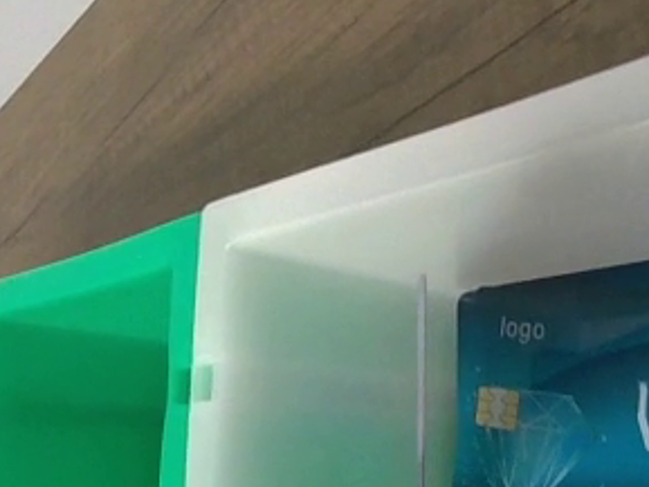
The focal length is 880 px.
Which would the camera see as farther away: point (185, 378) or point (10, 191)? -> Point (10, 191).
How far is point (165, 277) from me, looking through this camera? -> 192 millimeters.
How far is it from point (88, 155) over to point (614, 124)? -> 346 millimeters.
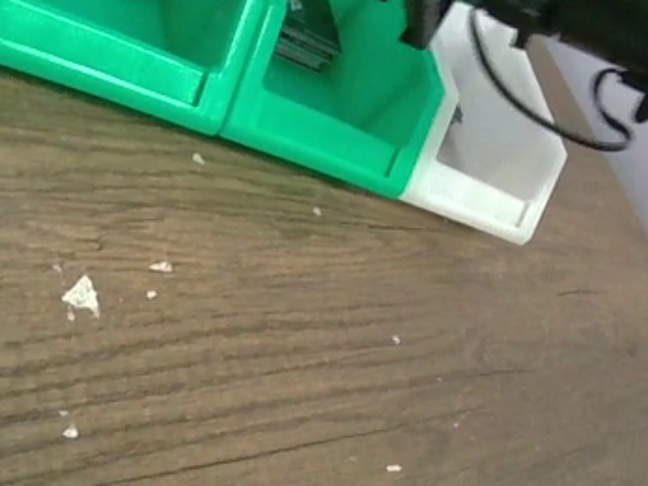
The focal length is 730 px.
Which would the camera see as farther away: point (223, 111) or point (432, 135)? -> Point (432, 135).
How far is point (213, 204) from me, looking through this camera? -> 377 millimeters.
How far is it from point (23, 301) over to point (223, 111)? -> 130 millimeters.
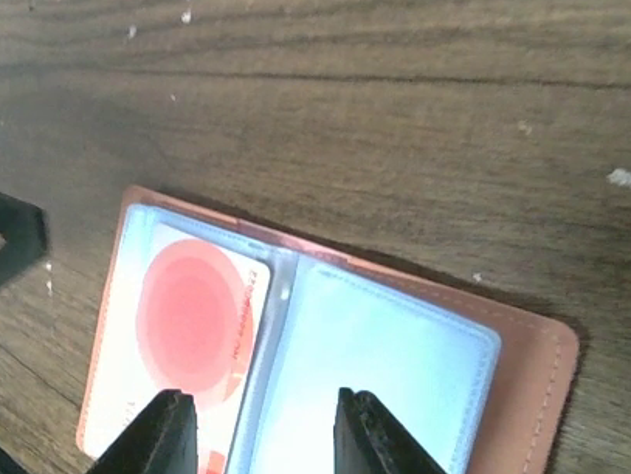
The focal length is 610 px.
Which would the camera see as farther away: point (117, 287) or point (58, 425)? -> Point (58, 425).
How far is point (617, 30) from me, looking through this camera? -> 134 millimeters.
How far is it from point (617, 30) over to point (117, 287)? -> 170 millimeters.
